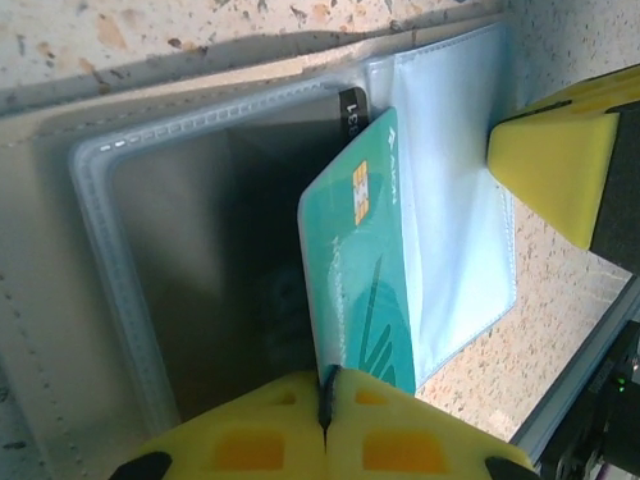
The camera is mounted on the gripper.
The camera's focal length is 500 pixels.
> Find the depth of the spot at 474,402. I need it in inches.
Roughly 8.1 in.
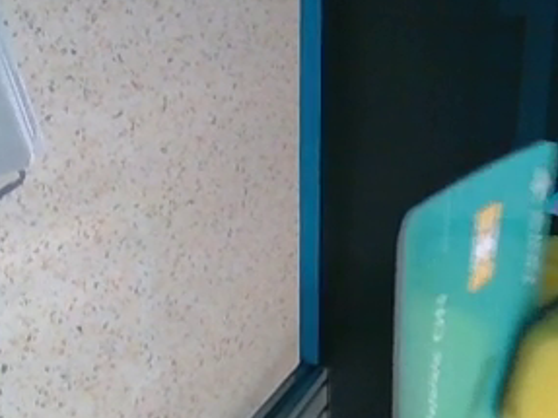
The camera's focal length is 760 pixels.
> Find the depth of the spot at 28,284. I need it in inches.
Roughly 13.7 in.
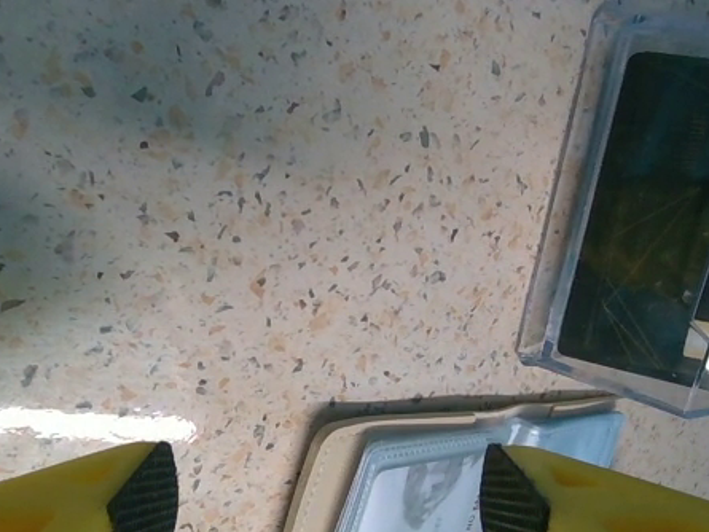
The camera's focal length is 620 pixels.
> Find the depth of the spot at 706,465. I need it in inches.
Roughly 13.8 in.
